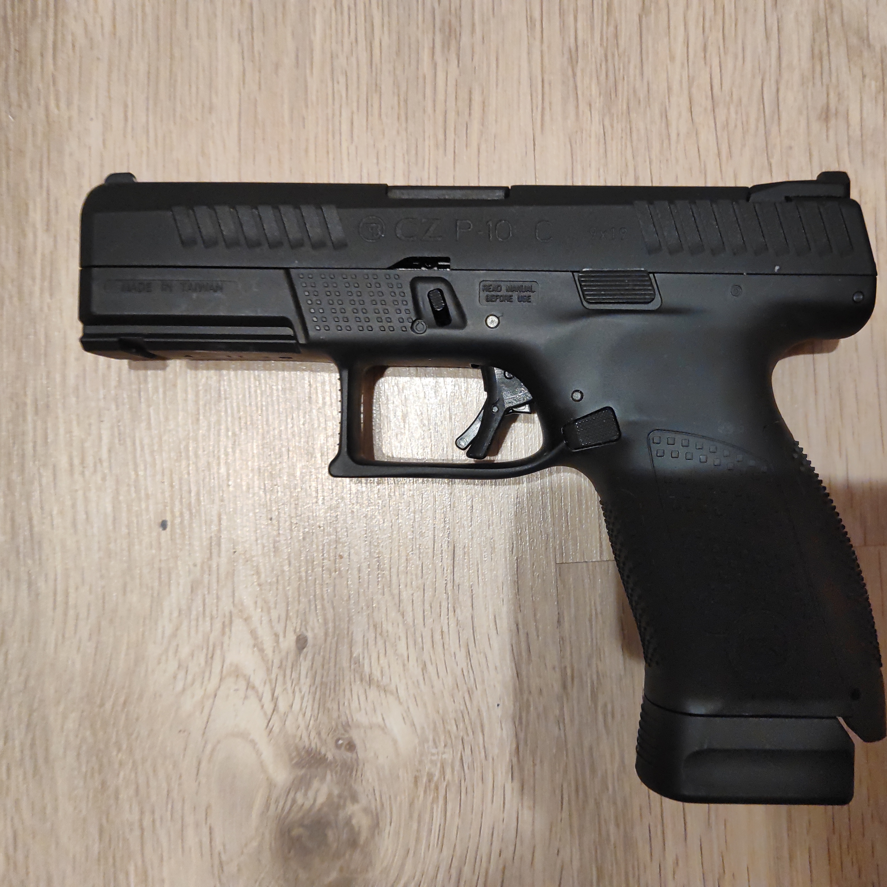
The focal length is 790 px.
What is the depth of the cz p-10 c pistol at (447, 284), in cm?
19.2
